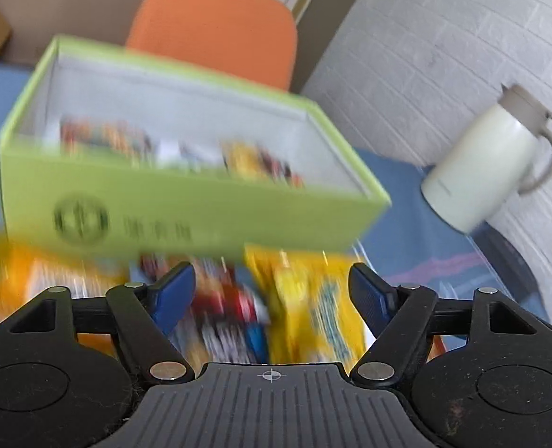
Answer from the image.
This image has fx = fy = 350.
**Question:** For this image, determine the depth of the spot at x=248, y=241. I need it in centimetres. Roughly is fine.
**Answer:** Looking through the camera, the spot at x=248, y=241 is about 26 centimetres away.

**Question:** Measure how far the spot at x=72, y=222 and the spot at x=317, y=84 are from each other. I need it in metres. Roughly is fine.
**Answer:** The spot at x=317, y=84 lies at a distance from the spot at x=72, y=222 of about 1.05 metres.

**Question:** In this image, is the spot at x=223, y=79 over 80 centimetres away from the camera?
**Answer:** no

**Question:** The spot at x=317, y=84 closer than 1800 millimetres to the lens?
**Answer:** yes

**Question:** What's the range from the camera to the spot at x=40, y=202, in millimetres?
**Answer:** Along the camera's viewing axis, the spot at x=40, y=202 is 170 millimetres out.

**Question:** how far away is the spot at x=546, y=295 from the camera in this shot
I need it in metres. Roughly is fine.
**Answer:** The spot at x=546, y=295 lies at roughly 0.48 metres from the camera.

